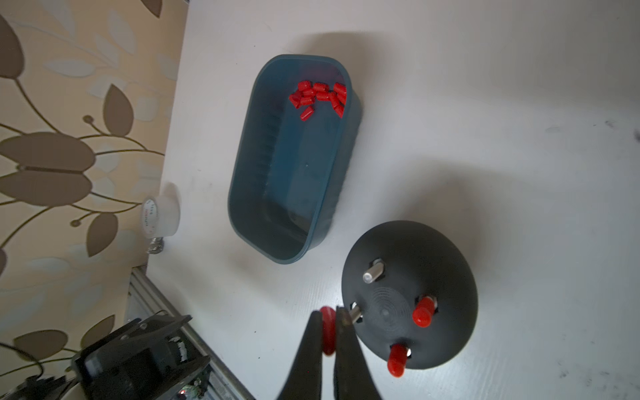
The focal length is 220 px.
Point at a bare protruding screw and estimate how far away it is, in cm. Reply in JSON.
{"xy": [372, 274], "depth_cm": 17.1}
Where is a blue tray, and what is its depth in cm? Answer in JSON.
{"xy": [292, 160], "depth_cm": 36.9}
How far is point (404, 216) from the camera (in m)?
0.276
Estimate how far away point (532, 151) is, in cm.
21.7
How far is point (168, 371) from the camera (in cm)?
26.2
